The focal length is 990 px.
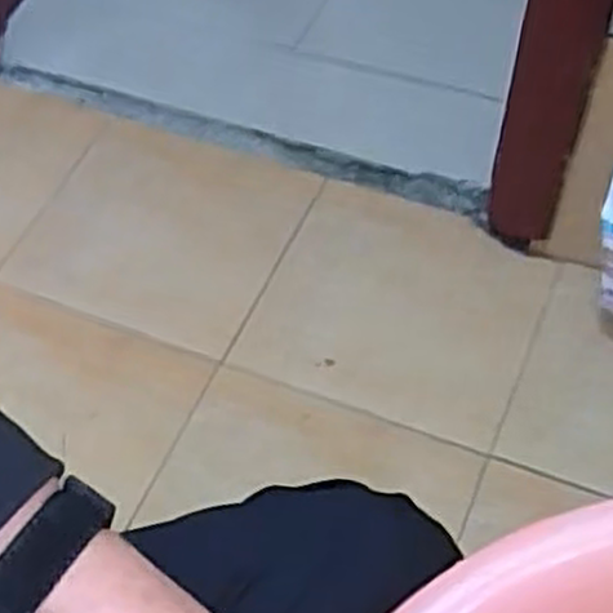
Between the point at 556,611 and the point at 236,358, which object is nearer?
the point at 556,611

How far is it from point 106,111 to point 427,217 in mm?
445

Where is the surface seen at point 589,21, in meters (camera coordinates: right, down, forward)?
(0.258, -0.259, 0.963)

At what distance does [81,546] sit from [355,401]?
72.6cm

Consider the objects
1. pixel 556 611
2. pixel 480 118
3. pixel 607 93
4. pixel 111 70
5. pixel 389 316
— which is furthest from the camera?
pixel 111 70

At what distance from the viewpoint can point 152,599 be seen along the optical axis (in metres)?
0.32

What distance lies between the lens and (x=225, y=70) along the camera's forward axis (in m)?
1.64

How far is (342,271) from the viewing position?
1143mm

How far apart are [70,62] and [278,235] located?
65.4 cm

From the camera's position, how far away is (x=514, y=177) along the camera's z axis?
43.14 inches

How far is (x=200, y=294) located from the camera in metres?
1.13

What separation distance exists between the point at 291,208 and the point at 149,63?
1.826ft

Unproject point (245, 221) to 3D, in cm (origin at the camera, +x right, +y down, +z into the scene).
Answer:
(-7.3, -10.0, 119.6)

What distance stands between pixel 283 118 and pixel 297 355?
0.67 meters

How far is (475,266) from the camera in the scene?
1.14 meters

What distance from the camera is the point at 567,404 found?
40.88 inches

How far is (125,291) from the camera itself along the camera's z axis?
1.15m

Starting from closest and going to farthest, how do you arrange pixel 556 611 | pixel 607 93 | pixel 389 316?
1. pixel 556 611
2. pixel 607 93
3. pixel 389 316

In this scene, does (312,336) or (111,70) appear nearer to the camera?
(312,336)

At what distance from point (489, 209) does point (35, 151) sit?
57.1 centimetres

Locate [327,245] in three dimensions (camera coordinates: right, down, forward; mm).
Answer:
(23, -69, 1170)

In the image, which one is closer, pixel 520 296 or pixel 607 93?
pixel 607 93

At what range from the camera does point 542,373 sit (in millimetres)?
1056
